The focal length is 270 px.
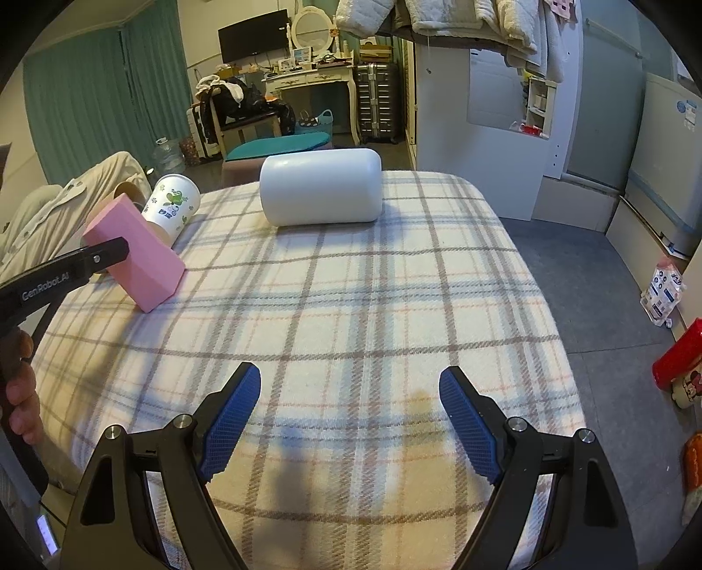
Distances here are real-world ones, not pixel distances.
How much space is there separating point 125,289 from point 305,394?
187 millimetres

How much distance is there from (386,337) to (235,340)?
10.0 centimetres

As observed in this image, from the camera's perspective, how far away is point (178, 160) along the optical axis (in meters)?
2.142

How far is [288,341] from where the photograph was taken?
16.6 cm

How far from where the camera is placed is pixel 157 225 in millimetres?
228

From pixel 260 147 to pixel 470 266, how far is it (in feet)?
2.330

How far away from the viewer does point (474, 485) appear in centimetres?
9.7

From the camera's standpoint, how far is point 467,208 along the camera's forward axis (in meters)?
0.260

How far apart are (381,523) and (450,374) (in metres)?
0.078

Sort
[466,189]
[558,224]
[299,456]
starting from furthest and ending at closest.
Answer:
[558,224] > [466,189] > [299,456]

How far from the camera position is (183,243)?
10.50 inches

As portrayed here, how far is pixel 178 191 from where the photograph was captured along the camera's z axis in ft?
0.839

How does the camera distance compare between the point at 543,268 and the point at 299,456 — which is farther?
the point at 543,268

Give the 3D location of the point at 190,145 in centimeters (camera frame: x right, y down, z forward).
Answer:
(-169.4, -156.9, 216.3)

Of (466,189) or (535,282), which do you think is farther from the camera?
(466,189)

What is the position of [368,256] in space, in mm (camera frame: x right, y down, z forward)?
(14, -30, 216)

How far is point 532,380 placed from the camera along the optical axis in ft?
0.423

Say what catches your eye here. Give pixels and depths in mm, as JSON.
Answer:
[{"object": "pink cup", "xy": [136, 254], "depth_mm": 167}, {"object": "plaid cloth", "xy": [351, 307], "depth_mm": 181}]
